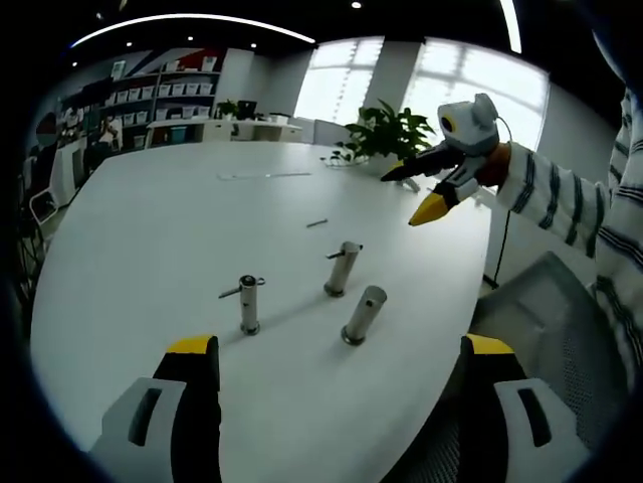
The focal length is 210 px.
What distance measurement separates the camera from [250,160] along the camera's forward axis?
642 millimetres

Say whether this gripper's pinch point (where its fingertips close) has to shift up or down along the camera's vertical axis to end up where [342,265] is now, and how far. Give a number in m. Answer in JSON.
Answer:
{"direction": "up", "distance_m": 0.039}

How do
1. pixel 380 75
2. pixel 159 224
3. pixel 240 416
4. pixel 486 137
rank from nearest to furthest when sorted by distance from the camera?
pixel 240 416, pixel 486 137, pixel 159 224, pixel 380 75

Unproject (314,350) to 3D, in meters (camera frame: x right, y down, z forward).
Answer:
(-0.019, 0.096, 0.179)

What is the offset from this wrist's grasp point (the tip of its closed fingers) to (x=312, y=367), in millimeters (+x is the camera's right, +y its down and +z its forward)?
(-24, 47, 48)

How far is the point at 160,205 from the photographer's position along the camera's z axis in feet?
0.956

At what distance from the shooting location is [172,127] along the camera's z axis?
2897 mm

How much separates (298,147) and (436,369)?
1.183 m

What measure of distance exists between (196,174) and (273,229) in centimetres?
33.1

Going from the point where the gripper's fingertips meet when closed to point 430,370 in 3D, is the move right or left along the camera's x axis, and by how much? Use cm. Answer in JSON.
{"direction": "right", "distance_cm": 9.7}

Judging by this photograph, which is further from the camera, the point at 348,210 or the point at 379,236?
the point at 348,210

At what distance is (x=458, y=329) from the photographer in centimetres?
24.4

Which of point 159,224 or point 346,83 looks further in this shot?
point 346,83

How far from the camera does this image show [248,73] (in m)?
3.516

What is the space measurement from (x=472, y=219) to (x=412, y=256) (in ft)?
2.273

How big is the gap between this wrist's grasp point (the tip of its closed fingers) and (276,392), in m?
0.079

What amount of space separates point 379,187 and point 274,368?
2.308ft

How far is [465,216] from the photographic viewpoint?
0.832 metres

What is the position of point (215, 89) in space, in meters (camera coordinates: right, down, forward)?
(-2.666, -3.477, 3.176)

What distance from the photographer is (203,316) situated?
169 millimetres

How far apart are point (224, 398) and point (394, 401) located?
143mm

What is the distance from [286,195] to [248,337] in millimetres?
350

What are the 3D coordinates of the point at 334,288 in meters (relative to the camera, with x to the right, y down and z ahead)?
(-0.002, 0.048, 0.241)

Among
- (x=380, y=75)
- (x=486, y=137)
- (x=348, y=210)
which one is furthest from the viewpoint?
(x=380, y=75)

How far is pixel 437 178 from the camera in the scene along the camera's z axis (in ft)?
7.294

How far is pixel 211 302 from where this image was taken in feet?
0.609

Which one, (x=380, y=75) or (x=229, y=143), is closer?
(x=229, y=143)
